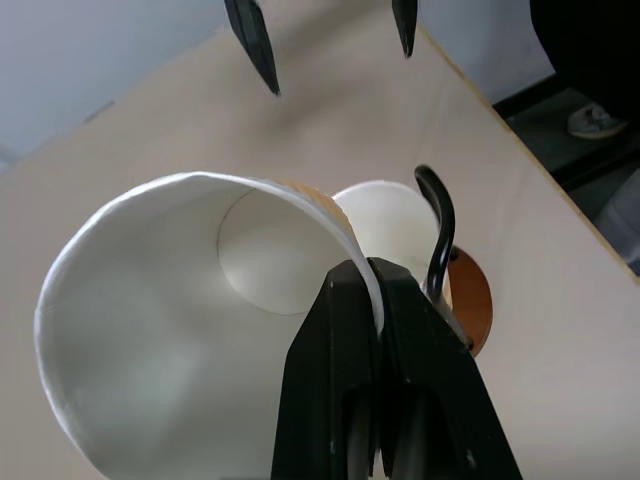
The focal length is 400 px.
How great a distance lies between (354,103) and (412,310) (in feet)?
1.195

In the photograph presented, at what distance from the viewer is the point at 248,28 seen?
7.89 inches

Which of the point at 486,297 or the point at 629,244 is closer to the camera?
the point at 486,297

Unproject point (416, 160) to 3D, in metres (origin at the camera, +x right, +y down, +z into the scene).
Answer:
(0.084, -0.071, 0.340)

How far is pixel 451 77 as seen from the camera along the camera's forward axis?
0.365 m

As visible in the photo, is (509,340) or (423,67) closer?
(509,340)

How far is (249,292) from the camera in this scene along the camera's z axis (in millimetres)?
145

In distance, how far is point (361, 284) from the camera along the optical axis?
0.072 metres

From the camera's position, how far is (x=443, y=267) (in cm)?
16.2

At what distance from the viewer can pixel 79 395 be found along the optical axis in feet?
0.237

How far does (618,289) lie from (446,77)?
0.234m

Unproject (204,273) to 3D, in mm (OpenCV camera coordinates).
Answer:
(-39, 11, 134)

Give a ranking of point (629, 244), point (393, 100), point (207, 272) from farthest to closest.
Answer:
point (629, 244) > point (393, 100) > point (207, 272)

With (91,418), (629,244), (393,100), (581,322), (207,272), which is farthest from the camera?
(629,244)

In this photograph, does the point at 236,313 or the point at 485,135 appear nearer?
the point at 236,313

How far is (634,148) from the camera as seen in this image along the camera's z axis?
851 mm

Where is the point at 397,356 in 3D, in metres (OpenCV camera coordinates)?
(0.012, 0.018, 0.061)

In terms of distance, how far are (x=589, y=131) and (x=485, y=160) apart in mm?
826

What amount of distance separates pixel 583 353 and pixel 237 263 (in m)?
0.218

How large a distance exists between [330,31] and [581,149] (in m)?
0.799

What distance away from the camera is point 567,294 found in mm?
250

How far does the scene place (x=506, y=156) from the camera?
30.9cm

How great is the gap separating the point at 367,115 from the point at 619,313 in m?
0.262
